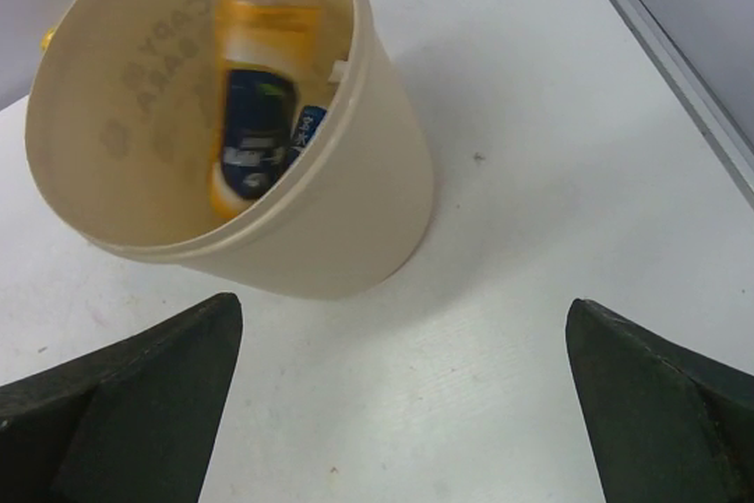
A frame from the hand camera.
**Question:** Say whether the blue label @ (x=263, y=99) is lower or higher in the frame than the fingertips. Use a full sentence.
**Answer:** The blue label @ (x=263, y=99) is higher in the frame.

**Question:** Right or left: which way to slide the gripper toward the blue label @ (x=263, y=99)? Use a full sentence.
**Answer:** To line up with the blue label @ (x=263, y=99), the gripper must shift left.

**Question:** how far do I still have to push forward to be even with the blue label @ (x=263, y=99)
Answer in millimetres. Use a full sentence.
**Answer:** Only counting the approach direction, the blue label @ (x=263, y=99) is forward of the fingertip plane by 251 millimetres.

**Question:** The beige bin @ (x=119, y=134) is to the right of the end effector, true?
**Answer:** no

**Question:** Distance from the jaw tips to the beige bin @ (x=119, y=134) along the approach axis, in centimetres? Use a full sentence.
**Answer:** To be level with the beige bin @ (x=119, y=134), the gripper must still advance 24.4 centimetres.

